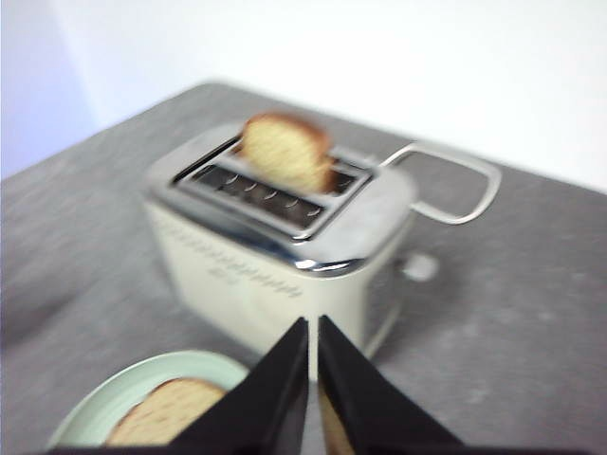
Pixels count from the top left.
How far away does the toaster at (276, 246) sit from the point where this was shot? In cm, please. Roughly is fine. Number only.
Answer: 33
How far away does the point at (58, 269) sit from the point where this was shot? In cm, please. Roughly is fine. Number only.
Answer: 58
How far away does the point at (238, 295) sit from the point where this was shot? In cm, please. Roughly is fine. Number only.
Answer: 40
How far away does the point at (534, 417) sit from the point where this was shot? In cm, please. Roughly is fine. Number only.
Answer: 41
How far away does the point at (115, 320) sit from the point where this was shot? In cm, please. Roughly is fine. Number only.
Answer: 51
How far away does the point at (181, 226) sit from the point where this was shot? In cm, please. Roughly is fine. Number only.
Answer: 39
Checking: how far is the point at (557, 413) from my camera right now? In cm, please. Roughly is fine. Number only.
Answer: 41
